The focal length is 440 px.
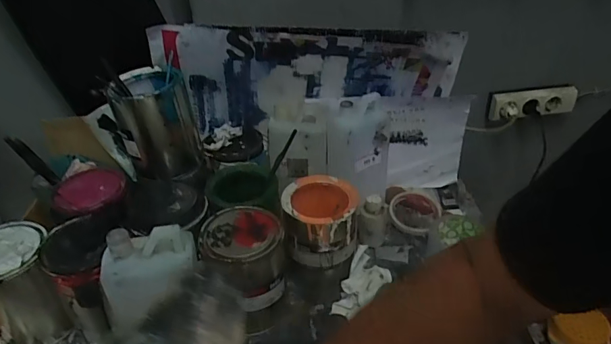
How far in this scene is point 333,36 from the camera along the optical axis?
65.6 centimetres

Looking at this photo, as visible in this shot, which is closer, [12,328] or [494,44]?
[12,328]

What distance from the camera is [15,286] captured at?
58.2 cm

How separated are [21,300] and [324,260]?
1.353 feet

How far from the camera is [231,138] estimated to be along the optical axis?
0.760m

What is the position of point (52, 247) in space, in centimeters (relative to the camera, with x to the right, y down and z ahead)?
(-31.8, 9.5, 55.4)

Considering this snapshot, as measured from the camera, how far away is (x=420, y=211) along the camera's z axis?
81.7 centimetres

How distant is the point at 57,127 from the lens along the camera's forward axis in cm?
80.5

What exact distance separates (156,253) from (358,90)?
0.427m

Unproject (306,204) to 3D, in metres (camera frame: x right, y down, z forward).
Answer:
(0.002, 0.050, 0.682)

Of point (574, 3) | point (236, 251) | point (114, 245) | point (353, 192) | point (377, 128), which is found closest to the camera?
point (114, 245)

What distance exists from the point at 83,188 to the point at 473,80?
0.697 meters

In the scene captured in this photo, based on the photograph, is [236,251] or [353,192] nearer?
[236,251]

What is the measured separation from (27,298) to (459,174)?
29.32 inches

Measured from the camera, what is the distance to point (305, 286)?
2.243ft

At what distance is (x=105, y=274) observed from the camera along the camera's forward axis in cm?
46.4

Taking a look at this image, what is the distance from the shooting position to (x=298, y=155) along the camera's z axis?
732 millimetres

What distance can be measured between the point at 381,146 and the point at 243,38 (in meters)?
0.284

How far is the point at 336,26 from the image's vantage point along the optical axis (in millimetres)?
675

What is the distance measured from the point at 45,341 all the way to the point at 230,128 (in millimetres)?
419

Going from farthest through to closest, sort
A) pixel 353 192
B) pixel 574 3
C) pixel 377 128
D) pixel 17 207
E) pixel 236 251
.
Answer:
pixel 17 207
pixel 574 3
pixel 377 128
pixel 353 192
pixel 236 251

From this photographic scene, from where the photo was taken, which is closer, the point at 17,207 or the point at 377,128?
the point at 377,128

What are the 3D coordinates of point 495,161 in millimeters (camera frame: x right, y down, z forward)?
(377, -21, 869)
